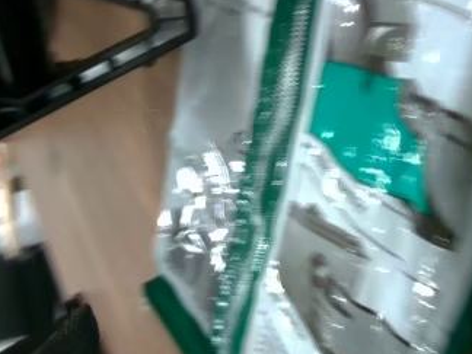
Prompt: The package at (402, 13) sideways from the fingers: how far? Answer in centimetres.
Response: 2.0 cm to the right

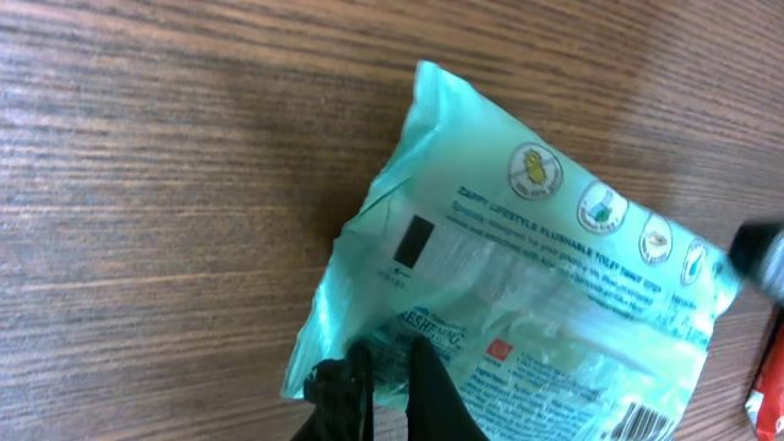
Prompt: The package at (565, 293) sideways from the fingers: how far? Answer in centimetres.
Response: 4.2 cm to the right

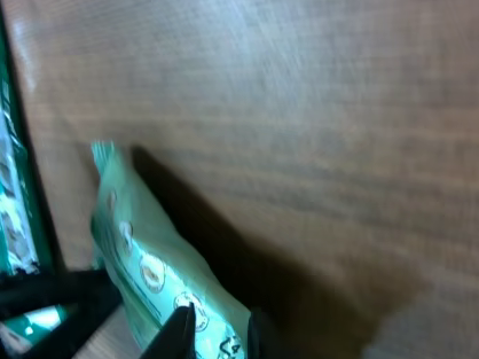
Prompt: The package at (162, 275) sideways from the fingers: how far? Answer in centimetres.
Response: 2.0 cm to the left

